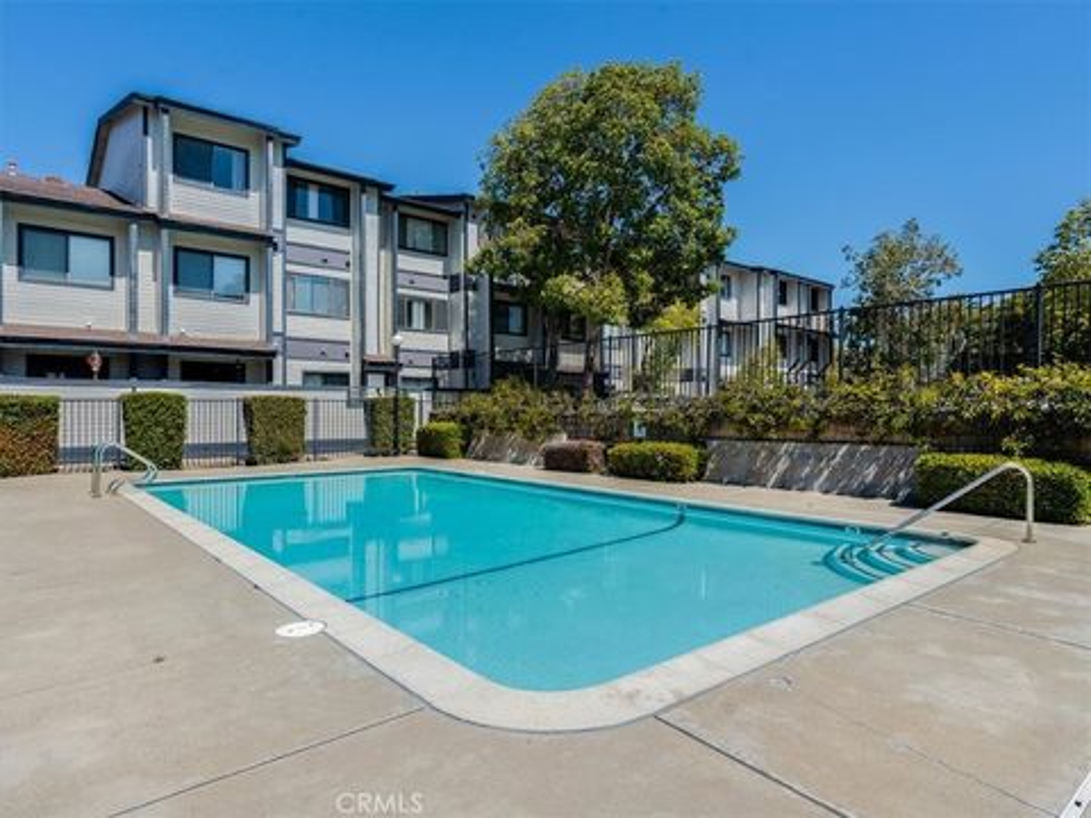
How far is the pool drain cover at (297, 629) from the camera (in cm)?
437.9
